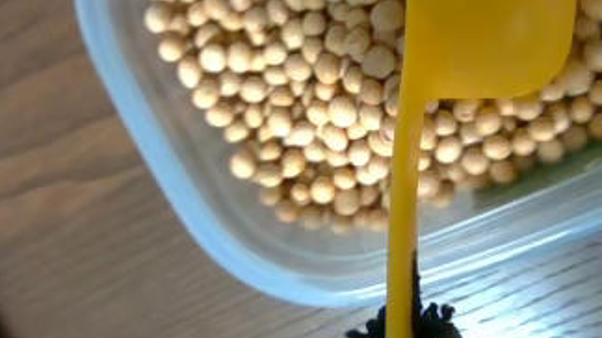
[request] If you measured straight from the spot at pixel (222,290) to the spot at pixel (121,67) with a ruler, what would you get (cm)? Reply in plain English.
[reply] The spot at pixel (222,290) and the spot at pixel (121,67) sit about 11.9 cm from each other.
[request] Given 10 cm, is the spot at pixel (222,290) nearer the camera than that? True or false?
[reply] False.
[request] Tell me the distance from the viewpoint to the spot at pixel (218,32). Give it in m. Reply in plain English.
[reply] Looking through the camera, the spot at pixel (218,32) is about 0.150 m away.
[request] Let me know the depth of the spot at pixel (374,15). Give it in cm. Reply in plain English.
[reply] The distance between the lens and the spot at pixel (374,15) is 13.8 cm.
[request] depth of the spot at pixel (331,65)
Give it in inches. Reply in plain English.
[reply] Relative to the camera, the spot at pixel (331,65) sits at a depth of 5.7 in.
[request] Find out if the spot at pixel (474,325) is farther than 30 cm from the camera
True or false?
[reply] False.
